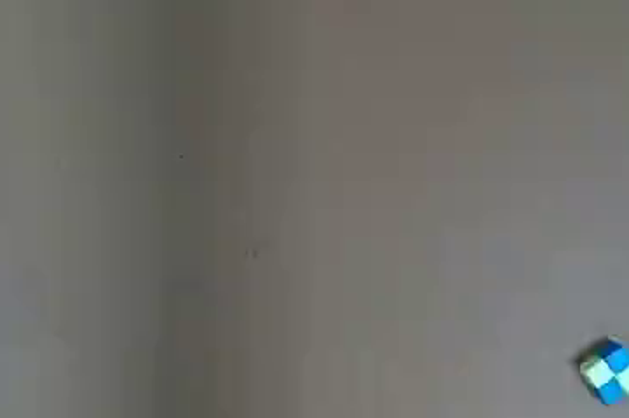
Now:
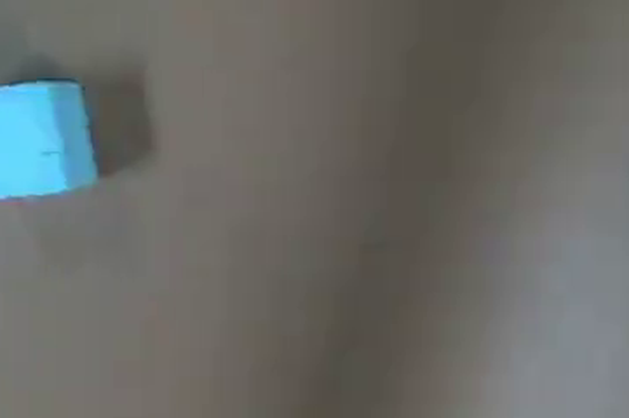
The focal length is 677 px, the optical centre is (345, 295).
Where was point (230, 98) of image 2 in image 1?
[30, 191]
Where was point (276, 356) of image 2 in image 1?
[116, 382]
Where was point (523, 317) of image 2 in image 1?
[305, 308]
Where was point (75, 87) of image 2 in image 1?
out of view
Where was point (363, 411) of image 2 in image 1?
[199, 415]
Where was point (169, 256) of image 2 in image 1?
[13, 320]
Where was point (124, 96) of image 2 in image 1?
out of view
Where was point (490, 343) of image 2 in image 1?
[285, 335]
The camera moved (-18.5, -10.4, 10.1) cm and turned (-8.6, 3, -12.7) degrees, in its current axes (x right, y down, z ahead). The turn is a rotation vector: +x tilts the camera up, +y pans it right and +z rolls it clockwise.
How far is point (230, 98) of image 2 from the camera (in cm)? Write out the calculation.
Same point in image 1: (30, 191)
Lens distortion: small
Without the rotation = (30, 191) rotated by (8.6, -3, 12.7) degrees = (16, 3)
Shift in x = 16 - 230 = -214 px
Pixels from centre = 16 - 345 = -329 px
Depth = (focal length · move right - pixels from centre · move ahead) / shift = (677 · (-18.5) - (-329) · 10.1) / (-214) = (-12524.5 - (-3322.9)) / (-214) = -9201.6 / (-214) = 43.0 cm
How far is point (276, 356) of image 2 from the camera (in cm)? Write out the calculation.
Same point in image 1: (116, 382)
Lens distortion: small
Without the rotation = (116, 382) rotated by (8.6, -3, 12.7) degrees = (74, 224)
Shift in x = 74 - 276 = -202 px
Pixels from centre = 74 - 345 = -271 px
Depth = (focal length · move right - pixels from centre · move ahead) / shift = (677 · (-18.5) - (-271) · 10.1) / (-202) = (-12524.5 - (-2737.1)) / (-202) = -9787.4 / (-202) = 48.5 cm
